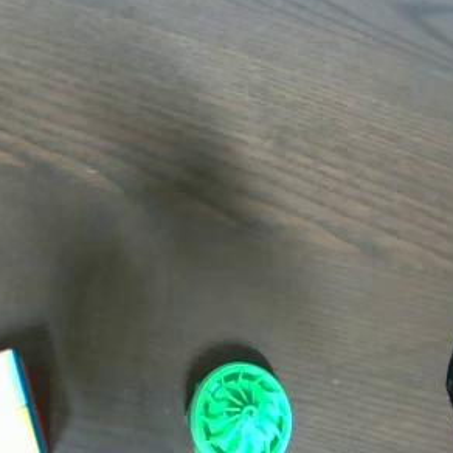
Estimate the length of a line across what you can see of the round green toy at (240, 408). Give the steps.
Physical size: about 5.1 cm
Edges: (190, 408), (289, 408)
Size in the image = 289 - 190 = 99 px
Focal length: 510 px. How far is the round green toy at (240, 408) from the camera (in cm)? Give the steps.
Distance = focal length * physical size / size in the image = 510 * 5.1 / 99 = 26.3 cm
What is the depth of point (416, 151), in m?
0.385
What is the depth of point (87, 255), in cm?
29.7
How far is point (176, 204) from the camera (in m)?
0.323
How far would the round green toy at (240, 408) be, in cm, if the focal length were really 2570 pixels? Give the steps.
Distance = focal length * physical size / size in the image = 2570 * 5.1 / 99 = 132.4 cm
